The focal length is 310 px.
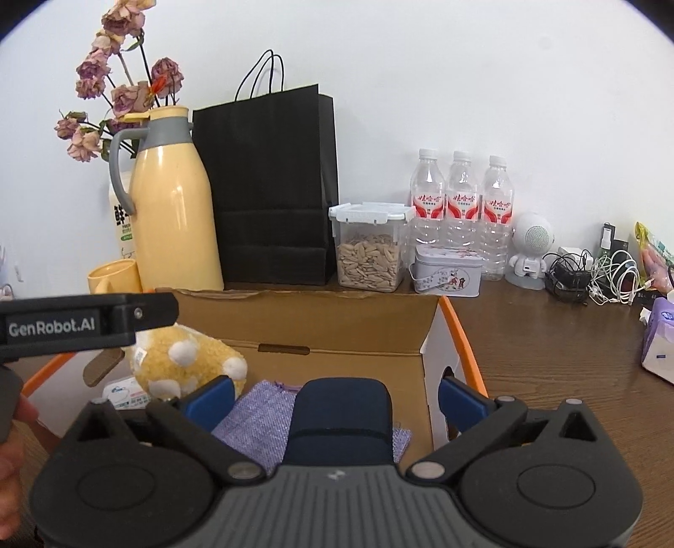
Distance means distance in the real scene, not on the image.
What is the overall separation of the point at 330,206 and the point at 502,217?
0.981ft

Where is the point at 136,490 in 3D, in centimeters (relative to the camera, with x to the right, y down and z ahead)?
(-3.8, 3.5, 4.2)

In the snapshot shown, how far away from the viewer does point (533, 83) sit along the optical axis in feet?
1.292

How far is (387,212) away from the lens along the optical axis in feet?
1.447

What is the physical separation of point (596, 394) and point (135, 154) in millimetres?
802

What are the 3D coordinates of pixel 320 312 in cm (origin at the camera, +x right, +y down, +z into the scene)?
(-1.8, 0.8, 31.6)

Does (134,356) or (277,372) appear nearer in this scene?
(134,356)

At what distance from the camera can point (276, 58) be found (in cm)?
46.6

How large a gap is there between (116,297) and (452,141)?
0.564 m

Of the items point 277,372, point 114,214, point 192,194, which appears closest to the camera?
point 277,372

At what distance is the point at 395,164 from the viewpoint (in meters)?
0.527

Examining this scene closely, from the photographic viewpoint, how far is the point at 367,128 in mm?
508

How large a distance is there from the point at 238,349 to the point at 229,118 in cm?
39.5

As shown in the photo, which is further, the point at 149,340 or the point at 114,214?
the point at 114,214

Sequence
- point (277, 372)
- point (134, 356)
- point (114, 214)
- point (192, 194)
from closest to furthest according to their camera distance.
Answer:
point (134, 356)
point (277, 372)
point (192, 194)
point (114, 214)

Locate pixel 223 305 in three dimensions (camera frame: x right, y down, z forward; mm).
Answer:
(-126, 2, 330)

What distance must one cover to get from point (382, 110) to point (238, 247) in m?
0.361

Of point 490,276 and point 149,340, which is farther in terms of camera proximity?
point 490,276

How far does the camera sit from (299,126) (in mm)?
424

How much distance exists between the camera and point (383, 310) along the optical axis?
0.998 feet

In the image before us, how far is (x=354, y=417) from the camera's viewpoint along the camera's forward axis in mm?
114

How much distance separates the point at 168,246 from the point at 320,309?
25.7 cm

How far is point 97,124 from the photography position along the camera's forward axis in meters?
0.571
